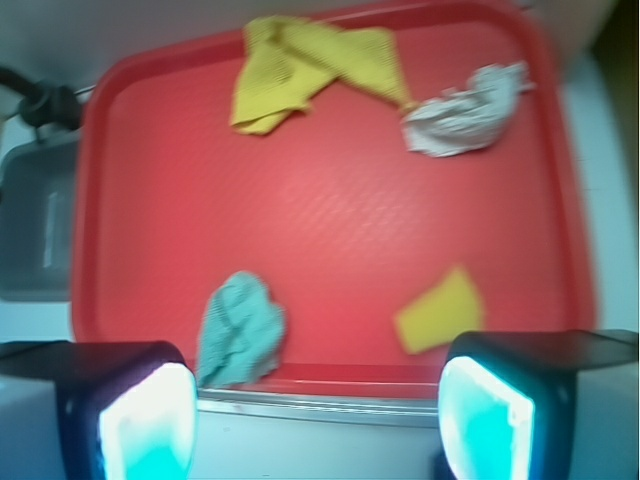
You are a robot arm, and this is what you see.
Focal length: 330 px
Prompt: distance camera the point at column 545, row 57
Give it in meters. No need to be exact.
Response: about 0.23 meters

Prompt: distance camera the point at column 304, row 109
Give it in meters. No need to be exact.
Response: about 0.28 meters

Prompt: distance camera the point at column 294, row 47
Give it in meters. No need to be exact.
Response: about 0.28 meters

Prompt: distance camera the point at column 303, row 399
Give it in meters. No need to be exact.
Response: about 0.25 meters

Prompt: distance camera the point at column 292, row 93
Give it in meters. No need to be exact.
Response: about 0.28 meters

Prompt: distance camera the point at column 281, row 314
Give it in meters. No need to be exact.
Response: about 0.26 meters

